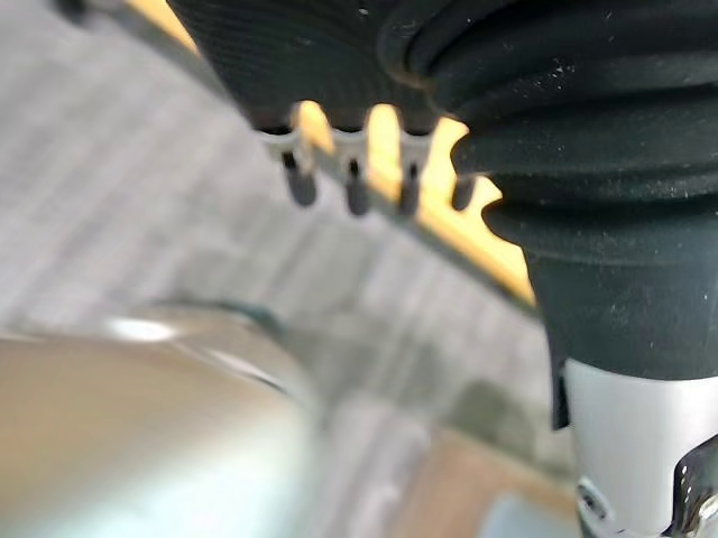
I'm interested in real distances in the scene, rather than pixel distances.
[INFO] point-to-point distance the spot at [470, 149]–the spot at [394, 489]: 61 centimeters
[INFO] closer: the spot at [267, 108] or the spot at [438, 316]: The spot at [267, 108]
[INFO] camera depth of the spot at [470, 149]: 7 centimeters
